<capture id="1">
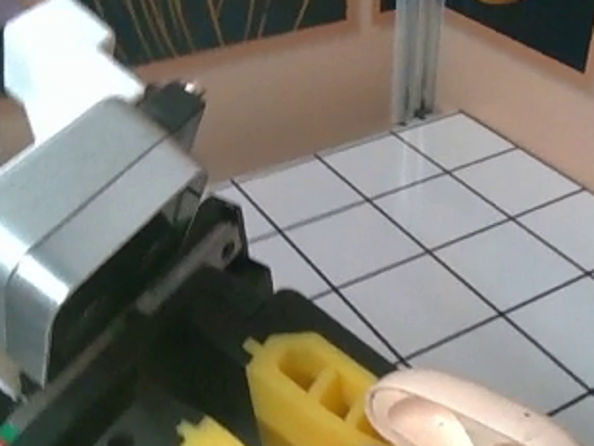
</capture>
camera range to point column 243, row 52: 82.4 centimeters
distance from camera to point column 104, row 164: 13.0 centimeters
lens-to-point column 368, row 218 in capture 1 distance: 73.7 centimeters
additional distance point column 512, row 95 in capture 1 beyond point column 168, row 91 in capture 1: 67.2 centimeters
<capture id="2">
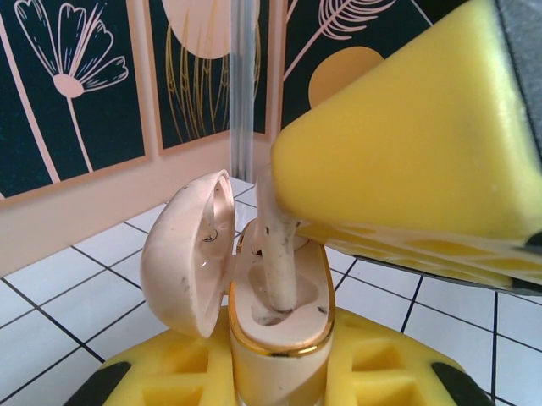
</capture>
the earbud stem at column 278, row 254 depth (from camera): 6.6 centimeters
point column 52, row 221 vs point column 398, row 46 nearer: Point column 52, row 221
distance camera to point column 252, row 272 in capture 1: 22.1 centimeters
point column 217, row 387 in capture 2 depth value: 6.2 centimeters
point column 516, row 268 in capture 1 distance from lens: 66.5 centimeters
